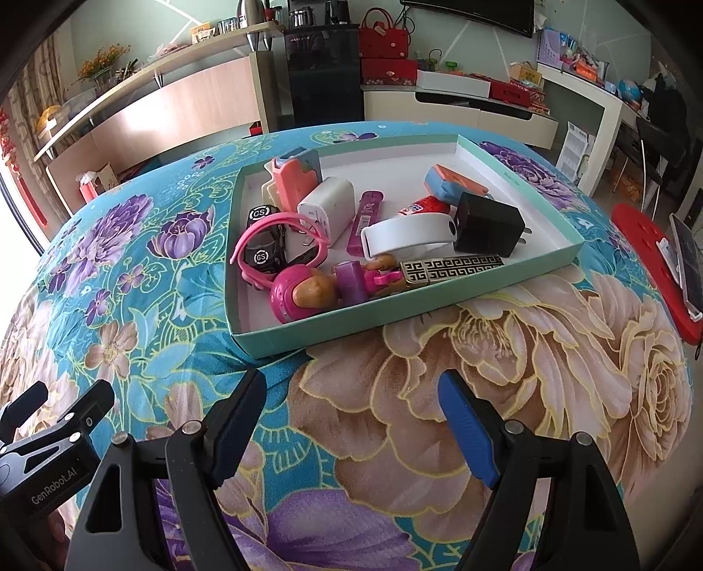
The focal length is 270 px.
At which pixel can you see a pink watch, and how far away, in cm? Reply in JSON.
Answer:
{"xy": [281, 245], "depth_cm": 19.7}

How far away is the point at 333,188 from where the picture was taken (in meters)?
0.19

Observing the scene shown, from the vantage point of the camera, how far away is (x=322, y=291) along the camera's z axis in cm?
14.1

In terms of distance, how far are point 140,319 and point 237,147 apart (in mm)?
321

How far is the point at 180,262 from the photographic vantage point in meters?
0.22

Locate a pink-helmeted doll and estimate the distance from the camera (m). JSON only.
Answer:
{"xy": [307, 291], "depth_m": 0.141}

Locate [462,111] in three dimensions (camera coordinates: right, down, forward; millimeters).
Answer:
(591, -999, 1062)

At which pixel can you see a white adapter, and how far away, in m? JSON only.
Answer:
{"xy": [327, 206], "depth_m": 0.182}

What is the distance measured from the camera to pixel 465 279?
152mm

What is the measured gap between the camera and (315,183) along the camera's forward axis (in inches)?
7.94

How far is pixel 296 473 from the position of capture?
11.7cm

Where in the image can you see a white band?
(408,237)

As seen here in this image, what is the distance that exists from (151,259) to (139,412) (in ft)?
0.55

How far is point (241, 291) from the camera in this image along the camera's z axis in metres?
0.18

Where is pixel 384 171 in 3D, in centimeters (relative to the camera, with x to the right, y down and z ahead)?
(4.0, -15.1, 28.3)

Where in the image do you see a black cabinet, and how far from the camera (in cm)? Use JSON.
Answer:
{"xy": [325, 79], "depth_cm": 88.9}

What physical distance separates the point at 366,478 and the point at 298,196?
196 mm

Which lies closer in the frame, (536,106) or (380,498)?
(380,498)

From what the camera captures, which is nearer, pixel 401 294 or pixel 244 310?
pixel 401 294

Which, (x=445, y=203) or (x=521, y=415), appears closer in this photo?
(x=521, y=415)

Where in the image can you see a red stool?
(650, 263)

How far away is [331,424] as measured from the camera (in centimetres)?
13.3

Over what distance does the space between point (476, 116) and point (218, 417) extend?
1620mm
